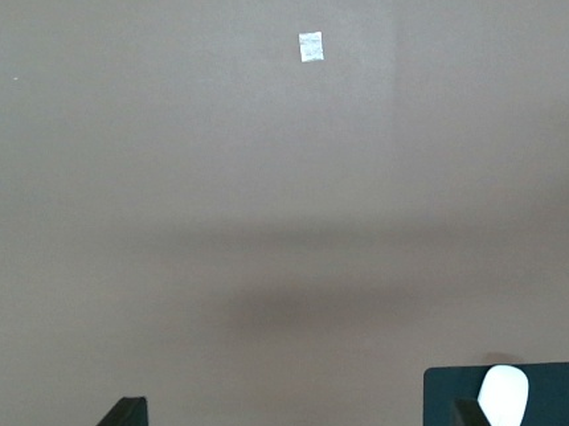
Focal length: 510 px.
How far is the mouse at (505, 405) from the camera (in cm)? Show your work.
Physical size ≈ 6.2 cm
Edges: (477, 398), (525, 410)
Size in the image = √((525 - 477)² + (410 - 398)²) = 49 px
Depth = focal length × physical size / size in the image = 510 × 6.2 / 49 = 64.5 cm
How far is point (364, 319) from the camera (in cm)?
61.7
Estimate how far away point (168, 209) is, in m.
0.585
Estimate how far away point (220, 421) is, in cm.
63.9
